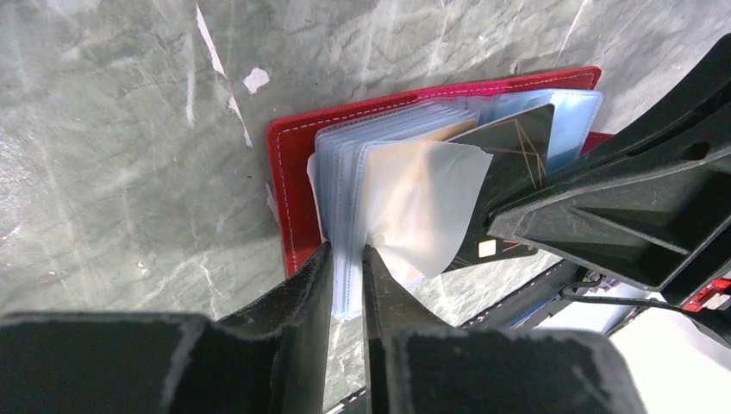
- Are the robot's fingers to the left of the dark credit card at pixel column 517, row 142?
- yep
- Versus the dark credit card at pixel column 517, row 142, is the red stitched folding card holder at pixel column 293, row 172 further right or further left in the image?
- left
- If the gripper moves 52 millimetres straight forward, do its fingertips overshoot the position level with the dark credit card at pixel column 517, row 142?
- yep
